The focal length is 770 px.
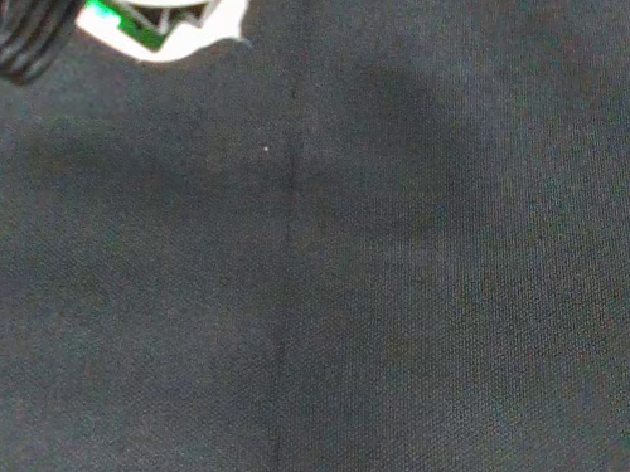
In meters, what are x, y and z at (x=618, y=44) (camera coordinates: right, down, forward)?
(0.078, -0.050, 0.206)

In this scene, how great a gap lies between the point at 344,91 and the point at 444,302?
58mm

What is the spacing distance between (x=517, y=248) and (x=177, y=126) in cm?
8.5

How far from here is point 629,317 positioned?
0.580 ft

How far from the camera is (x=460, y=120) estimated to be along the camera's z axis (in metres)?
0.192

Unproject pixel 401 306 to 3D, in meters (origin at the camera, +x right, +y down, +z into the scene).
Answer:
(0.019, 0.016, 0.171)

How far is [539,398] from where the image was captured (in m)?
0.167

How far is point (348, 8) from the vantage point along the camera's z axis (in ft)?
0.659

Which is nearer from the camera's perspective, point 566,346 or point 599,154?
point 566,346

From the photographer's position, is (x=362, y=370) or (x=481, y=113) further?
(x=481, y=113)

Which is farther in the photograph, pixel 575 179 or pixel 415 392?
pixel 575 179

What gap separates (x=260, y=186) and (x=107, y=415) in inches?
2.41

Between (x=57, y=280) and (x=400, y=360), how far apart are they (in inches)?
2.99

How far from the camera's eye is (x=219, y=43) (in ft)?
0.632

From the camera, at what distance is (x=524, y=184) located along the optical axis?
0.187 m

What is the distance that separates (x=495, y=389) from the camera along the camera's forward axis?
167 mm

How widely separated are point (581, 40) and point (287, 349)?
11.3 centimetres

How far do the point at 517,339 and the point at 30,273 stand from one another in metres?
0.107

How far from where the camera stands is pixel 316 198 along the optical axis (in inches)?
7.06

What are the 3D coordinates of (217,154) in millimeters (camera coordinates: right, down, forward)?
(-23, -19, 181)

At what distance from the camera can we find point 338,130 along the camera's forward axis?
0.613ft
